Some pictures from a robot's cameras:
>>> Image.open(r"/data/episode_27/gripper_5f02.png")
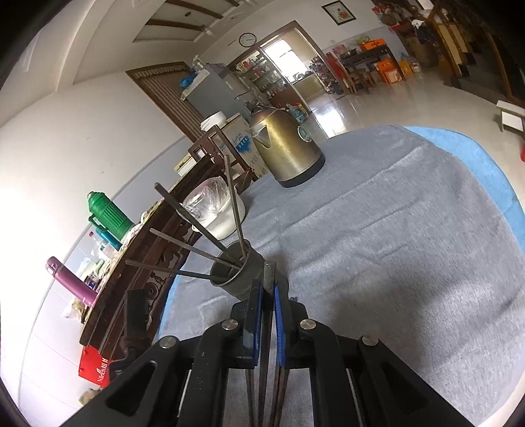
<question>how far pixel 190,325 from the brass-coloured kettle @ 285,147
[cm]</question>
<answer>48.5 centimetres</answer>
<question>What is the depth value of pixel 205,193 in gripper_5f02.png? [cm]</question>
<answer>52.0 centimetres</answer>
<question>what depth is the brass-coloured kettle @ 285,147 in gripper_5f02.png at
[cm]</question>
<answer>47.1 centimetres</answer>
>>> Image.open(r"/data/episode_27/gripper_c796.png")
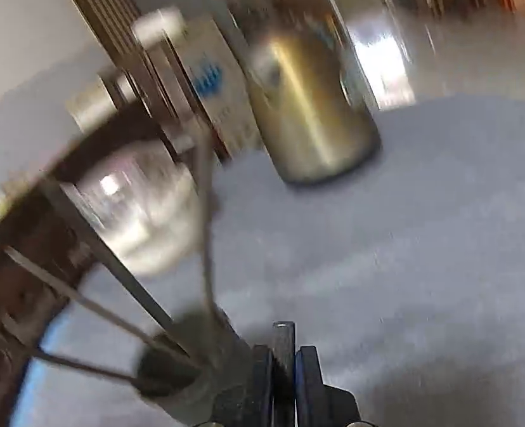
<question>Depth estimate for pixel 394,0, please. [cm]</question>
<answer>408.7 centimetres</answer>
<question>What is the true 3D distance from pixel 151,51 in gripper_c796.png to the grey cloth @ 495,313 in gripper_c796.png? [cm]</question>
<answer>163.1 centimetres</answer>
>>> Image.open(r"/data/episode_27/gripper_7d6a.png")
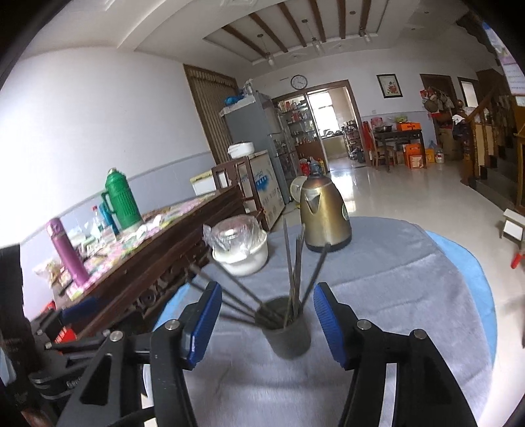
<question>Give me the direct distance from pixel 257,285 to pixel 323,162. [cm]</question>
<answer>430.4 centimetres</answer>
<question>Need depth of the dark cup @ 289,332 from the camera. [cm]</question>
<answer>27.7 centimetres</answer>
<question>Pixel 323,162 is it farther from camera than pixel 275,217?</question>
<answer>Yep</answer>
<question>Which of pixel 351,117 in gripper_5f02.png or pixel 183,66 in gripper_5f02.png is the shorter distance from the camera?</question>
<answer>Pixel 351,117 in gripper_5f02.png</answer>
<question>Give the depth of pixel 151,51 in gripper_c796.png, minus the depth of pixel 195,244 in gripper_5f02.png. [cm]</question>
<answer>81.7 centimetres</answer>
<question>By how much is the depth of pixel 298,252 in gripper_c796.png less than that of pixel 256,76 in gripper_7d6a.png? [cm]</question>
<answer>315.8 centimetres</answer>
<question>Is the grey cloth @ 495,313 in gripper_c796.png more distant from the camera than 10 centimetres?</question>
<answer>Yep</answer>
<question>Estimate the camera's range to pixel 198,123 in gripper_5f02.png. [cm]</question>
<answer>251.4 centimetres</answer>
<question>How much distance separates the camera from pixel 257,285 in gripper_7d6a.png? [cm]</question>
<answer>54.8 centimetres</answer>
